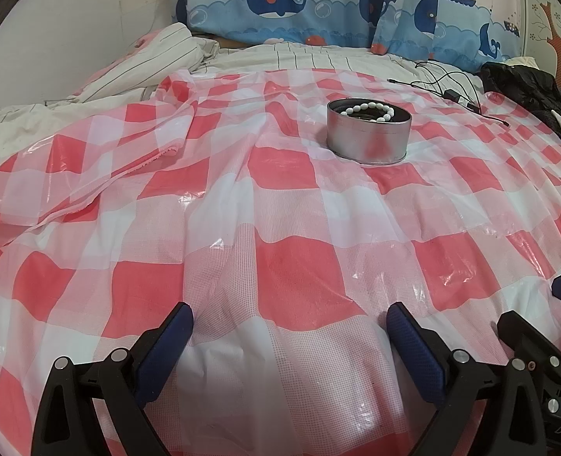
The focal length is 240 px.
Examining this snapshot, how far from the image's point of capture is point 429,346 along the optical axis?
0.066m

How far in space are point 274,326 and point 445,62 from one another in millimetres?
1206

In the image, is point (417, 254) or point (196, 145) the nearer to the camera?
point (417, 254)

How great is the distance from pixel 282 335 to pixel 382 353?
0.148 feet

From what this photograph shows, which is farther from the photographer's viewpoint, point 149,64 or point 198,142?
point 149,64

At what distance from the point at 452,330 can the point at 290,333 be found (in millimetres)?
87

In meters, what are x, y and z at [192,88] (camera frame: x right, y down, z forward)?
(-0.151, -0.238, 0.340)

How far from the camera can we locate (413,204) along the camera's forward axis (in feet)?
0.559

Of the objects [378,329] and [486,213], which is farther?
[486,213]

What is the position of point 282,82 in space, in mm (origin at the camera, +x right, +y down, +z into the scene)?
(2, -306, 437)

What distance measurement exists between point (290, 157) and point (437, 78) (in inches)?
31.55

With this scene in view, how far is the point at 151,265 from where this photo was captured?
13.2cm

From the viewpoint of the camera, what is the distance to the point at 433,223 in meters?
0.155

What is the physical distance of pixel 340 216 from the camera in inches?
6.28

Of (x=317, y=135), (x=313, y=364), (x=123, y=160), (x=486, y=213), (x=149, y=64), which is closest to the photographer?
(x=313, y=364)

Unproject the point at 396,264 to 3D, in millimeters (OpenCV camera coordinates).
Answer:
(69, 21, 131)

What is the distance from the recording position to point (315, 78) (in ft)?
1.445

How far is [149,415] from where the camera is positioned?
0.227 ft

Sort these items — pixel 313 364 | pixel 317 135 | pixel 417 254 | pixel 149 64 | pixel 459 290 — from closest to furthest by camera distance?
pixel 313 364 → pixel 459 290 → pixel 417 254 → pixel 317 135 → pixel 149 64

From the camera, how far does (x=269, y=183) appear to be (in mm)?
180

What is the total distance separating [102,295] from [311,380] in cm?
13.4

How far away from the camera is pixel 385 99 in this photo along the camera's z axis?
1.199ft

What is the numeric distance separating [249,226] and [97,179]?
7.14 inches
